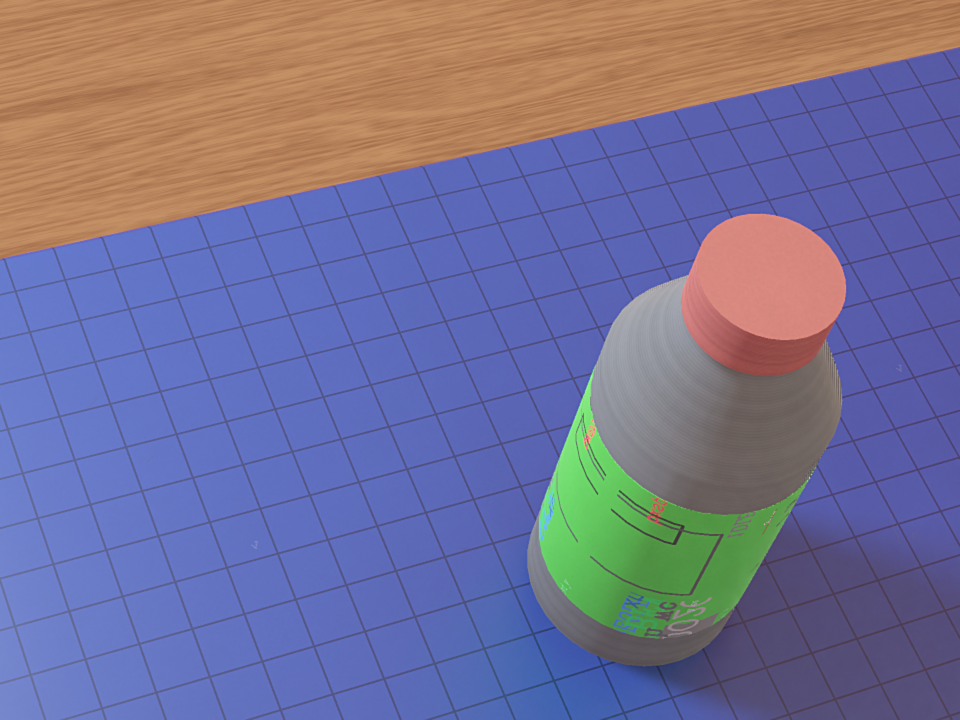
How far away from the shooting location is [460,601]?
53.1cm

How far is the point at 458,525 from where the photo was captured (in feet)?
1.777

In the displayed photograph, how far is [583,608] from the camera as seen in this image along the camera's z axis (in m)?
0.516

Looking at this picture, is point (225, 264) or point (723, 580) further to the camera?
point (225, 264)

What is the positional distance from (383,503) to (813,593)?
0.106 metres

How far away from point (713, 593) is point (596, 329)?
100 millimetres

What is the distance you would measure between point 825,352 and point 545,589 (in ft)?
0.337

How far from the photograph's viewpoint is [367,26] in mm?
1714

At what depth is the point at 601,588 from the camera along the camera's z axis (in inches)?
19.91

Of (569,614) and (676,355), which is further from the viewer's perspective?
(569,614)

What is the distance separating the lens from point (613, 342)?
47.0 centimetres

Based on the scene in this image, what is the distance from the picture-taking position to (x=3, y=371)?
0.544 m

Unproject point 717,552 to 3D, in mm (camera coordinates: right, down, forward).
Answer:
(51, 41, 483)

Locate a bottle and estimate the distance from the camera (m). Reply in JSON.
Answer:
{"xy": [691, 445], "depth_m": 0.455}

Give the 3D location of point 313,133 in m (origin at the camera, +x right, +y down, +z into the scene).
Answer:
(-0.121, -0.165, 1.649)

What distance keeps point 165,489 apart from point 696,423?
14.4 cm

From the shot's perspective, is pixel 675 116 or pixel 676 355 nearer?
pixel 676 355

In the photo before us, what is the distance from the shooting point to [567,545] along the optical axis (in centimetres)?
50.7
